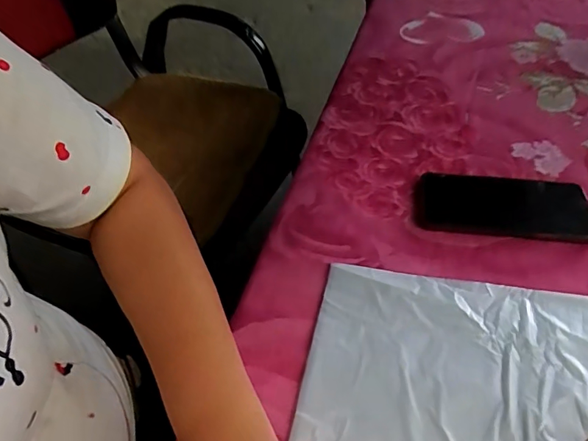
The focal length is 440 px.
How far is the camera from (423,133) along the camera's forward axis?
1.688ft

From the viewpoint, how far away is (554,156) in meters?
0.471

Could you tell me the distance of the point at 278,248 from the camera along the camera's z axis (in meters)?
0.429

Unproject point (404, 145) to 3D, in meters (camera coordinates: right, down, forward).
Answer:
(0.127, -0.087, 0.503)

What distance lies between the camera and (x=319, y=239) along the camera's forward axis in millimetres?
426

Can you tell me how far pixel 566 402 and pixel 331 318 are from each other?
18.1cm

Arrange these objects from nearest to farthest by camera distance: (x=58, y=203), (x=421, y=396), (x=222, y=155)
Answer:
1. (x=58, y=203)
2. (x=421, y=396)
3. (x=222, y=155)

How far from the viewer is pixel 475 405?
309mm

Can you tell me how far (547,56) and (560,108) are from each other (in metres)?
0.102

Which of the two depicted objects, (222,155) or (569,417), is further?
(222,155)

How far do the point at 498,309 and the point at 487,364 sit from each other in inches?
1.99

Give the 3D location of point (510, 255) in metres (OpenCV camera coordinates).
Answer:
(0.198, 0.032, 0.392)

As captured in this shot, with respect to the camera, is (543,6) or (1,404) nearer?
(1,404)

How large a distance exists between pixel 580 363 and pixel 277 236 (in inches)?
10.91

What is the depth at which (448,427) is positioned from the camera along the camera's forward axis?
30.2 centimetres

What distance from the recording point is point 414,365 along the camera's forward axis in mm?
336

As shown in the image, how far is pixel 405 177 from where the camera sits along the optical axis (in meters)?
0.472

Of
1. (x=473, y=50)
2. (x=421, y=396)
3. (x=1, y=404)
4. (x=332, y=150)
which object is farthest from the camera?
(x=473, y=50)

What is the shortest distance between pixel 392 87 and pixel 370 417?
16.48 inches

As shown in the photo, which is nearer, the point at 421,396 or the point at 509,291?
the point at 421,396

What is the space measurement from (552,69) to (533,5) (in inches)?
6.09

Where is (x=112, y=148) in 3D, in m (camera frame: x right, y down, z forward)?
(-0.121, -0.048, 0.308)

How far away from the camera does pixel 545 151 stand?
1.558ft
